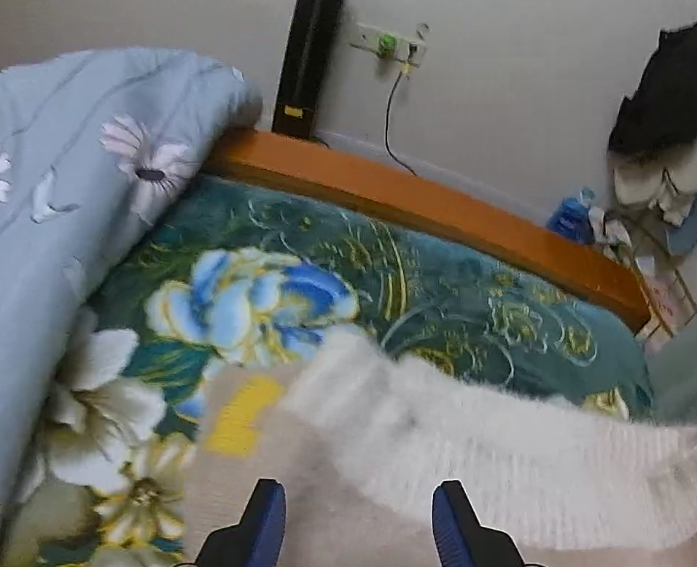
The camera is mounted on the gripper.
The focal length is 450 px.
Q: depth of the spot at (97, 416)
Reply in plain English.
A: The camera is separated from the spot at (97, 416) by 28.9 cm.
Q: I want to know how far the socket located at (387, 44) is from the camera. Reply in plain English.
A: Looking through the camera, the socket located at (387, 44) is about 130.3 cm away.
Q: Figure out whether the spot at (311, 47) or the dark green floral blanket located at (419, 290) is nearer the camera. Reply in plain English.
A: The nearer to the camera, of the dark green floral blanket located at (419, 290) and the spot at (311, 47), is the dark green floral blanket located at (419, 290).
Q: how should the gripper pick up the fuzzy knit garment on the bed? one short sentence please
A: pinch a thick fold of the fabric gently and lift slowly so the knit doesn't snag.
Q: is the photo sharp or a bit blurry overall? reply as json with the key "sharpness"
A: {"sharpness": "a bit blurry"}
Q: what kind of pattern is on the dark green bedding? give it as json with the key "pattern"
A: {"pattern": "floral"}
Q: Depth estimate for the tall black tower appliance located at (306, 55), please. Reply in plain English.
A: The estimated depth of the tall black tower appliance located at (306, 55) from the camera is 126.1 cm.
